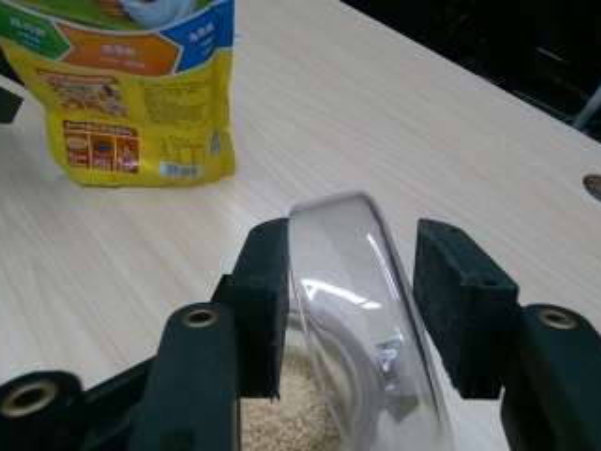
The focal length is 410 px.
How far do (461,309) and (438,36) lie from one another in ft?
6.694

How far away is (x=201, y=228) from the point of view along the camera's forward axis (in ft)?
1.016

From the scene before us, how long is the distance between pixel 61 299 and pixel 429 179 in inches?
12.13

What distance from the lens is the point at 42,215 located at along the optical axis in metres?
0.302

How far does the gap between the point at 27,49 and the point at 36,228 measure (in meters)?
0.118

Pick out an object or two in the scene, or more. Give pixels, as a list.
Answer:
- clear lid (361, 311)

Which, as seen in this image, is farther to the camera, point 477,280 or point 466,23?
point 466,23

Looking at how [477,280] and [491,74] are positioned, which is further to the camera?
[491,74]

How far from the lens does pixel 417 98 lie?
469 millimetres

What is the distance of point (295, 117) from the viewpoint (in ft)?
1.364

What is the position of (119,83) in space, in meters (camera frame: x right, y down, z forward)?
(-0.116, -0.091, 0.266)

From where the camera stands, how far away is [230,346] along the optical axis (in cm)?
6.4

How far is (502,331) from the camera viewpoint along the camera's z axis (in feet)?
0.242

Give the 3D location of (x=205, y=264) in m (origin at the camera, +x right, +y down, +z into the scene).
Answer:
(-0.066, 0.027, 0.290)

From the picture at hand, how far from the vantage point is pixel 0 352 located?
0.237 m

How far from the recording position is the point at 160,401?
5.3 cm

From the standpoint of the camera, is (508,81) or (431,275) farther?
(508,81)

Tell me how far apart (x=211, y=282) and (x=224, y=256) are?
0.024 metres
